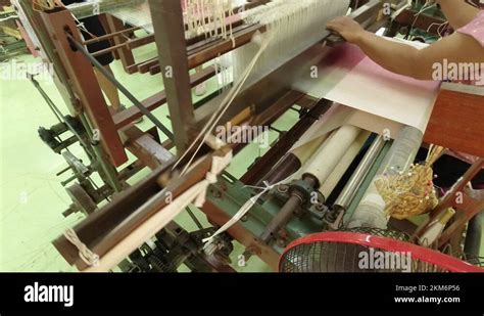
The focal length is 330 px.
Q: Would you mind estimating how wide the metal rod at 121,87 is? Report lengths in millimetres. Number only.
A: 17
Q: In the real world, how wide is the vertical wooden post at 84,83? Report lengths in millimetres. Number only.
A: 89
Q: Say how far the vertical wooden post at 84,83 is from the metal rod at 121,87. Report lengths in millimetres. Number only.
A: 183
